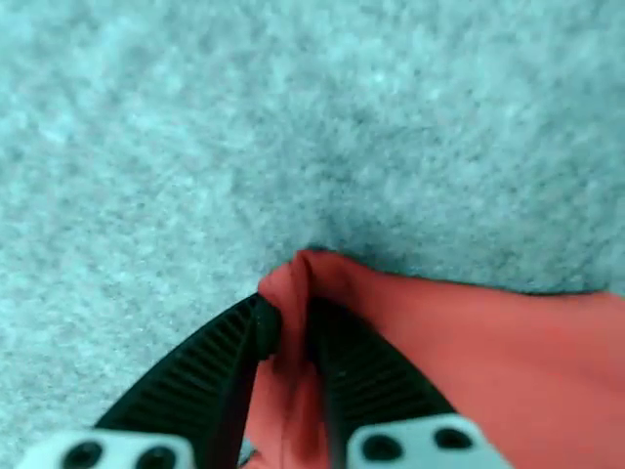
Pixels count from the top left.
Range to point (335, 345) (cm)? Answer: 10.5
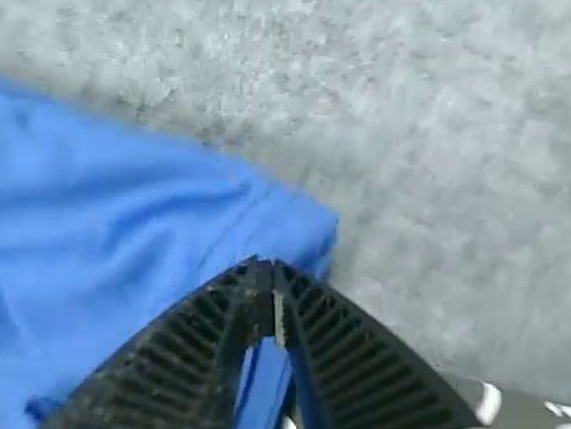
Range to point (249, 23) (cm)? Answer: 15.6
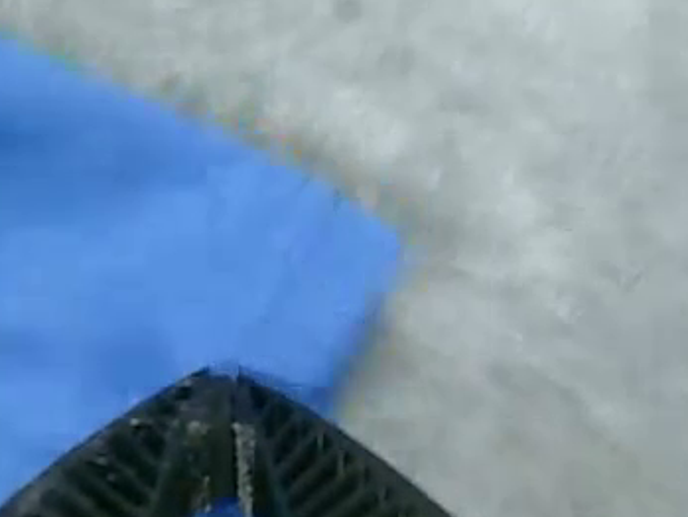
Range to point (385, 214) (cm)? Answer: 15.1
